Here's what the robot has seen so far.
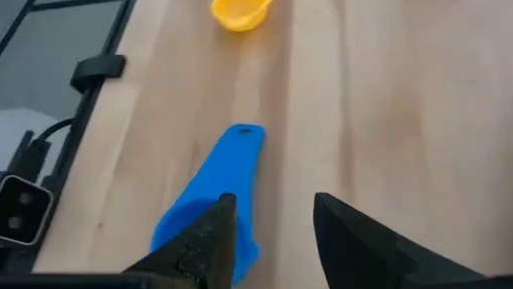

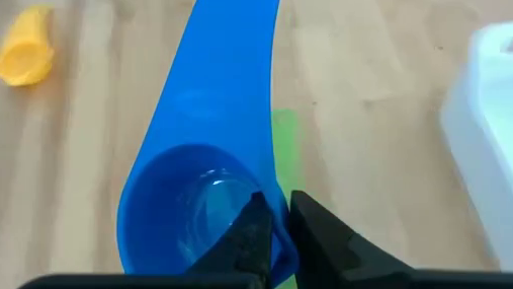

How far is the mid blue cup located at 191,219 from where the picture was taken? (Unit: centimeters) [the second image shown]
12.6 centimetres
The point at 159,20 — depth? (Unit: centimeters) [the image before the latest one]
35.0 centimetres
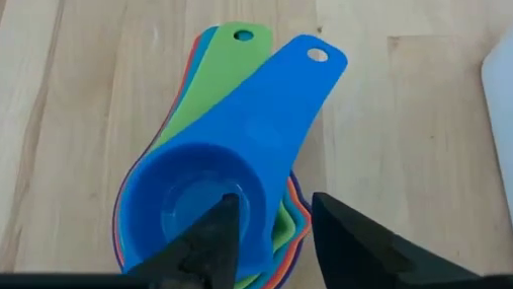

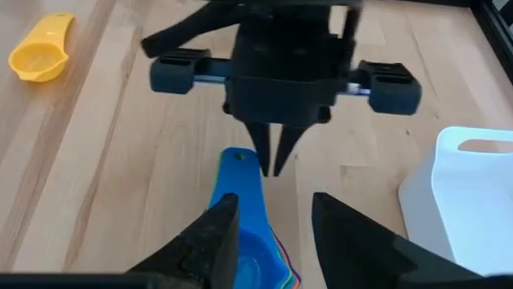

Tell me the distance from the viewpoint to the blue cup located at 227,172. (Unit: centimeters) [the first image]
21.4 centimetres
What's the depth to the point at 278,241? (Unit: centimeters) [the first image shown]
21.1 centimetres
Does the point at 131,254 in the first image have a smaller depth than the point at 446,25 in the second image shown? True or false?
true
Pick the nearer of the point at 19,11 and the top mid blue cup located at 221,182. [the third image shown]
the top mid blue cup located at 221,182
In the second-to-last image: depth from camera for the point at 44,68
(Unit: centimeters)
22.2 centimetres
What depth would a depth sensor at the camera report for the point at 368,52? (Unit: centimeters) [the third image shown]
22.2 centimetres
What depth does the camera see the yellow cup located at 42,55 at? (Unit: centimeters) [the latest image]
34.3 centimetres
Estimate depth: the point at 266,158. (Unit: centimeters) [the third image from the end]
10.6 centimetres
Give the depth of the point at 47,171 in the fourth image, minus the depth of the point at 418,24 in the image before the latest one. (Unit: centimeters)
6.3 centimetres
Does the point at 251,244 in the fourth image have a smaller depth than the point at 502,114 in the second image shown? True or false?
true
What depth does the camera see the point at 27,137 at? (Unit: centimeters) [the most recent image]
30.8 centimetres
